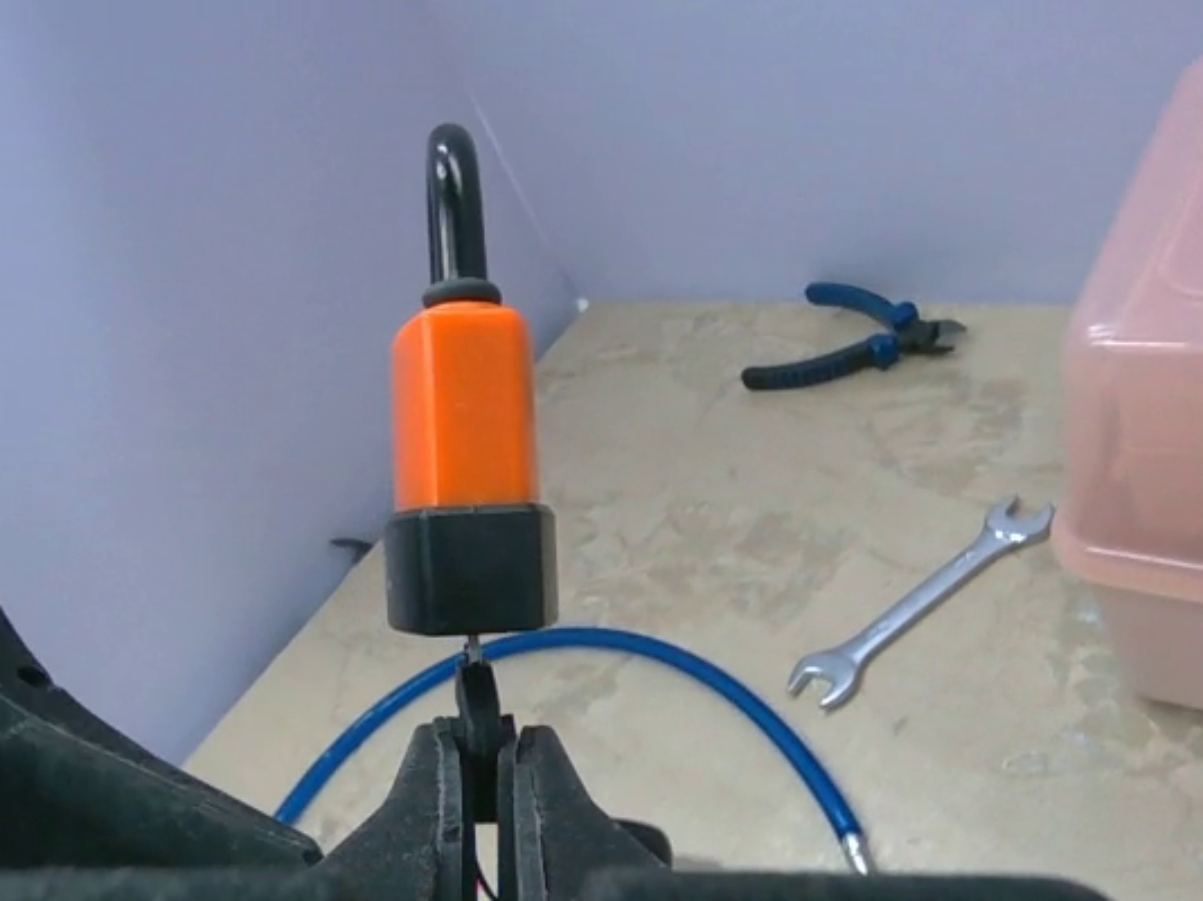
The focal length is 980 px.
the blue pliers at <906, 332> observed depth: 0.668 metres
